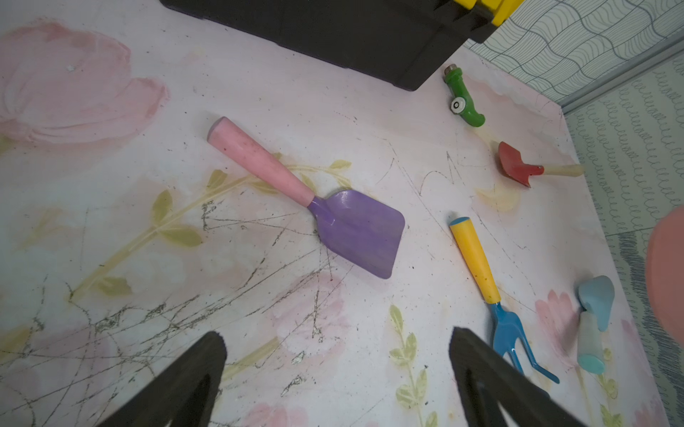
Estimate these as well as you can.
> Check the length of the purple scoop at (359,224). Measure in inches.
Estimated 3.9 in.
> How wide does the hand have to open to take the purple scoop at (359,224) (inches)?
Roughly 2.6 in.
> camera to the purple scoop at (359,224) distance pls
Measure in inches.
The purple scoop at (359,224) sits about 9.8 in away.
